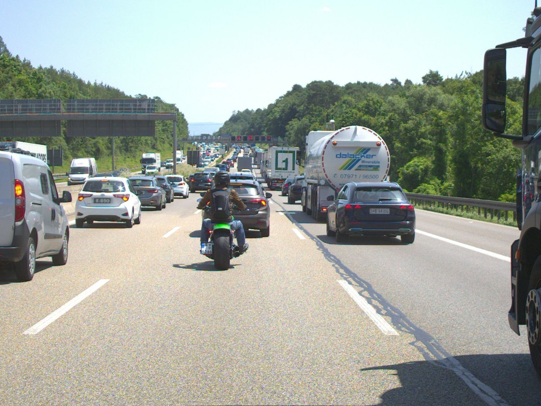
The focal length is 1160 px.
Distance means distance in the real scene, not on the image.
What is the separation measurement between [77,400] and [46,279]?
928 cm

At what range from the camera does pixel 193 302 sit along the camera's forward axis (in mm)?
14114

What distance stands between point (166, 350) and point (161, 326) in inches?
67.8

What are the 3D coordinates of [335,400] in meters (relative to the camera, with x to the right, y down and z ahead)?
(0.45, 1.34, 7.92)

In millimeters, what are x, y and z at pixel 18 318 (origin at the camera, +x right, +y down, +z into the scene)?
(-2700, 1228, 12398)

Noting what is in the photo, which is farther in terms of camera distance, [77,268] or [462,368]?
[77,268]

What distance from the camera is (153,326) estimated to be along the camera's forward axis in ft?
38.8

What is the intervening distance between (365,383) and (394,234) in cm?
1909

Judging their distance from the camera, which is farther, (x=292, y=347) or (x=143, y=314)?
(x=143, y=314)

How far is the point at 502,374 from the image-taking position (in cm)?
917

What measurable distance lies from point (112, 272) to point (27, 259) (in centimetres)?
255

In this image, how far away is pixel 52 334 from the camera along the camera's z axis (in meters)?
11.3

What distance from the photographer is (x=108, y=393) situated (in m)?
8.14

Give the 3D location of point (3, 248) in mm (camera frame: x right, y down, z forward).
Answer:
(-3644, 612, 15793)

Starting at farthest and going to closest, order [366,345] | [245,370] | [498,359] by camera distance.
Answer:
1. [366,345]
2. [498,359]
3. [245,370]

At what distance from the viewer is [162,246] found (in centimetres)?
2501

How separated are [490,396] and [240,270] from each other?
1088 cm

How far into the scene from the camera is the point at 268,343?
423 inches

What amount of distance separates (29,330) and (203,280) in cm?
611

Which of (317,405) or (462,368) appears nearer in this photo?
(317,405)

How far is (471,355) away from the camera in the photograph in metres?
10.1

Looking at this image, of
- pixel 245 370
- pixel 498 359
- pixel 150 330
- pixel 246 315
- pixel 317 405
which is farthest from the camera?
pixel 246 315

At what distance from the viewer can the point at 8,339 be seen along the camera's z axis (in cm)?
1087
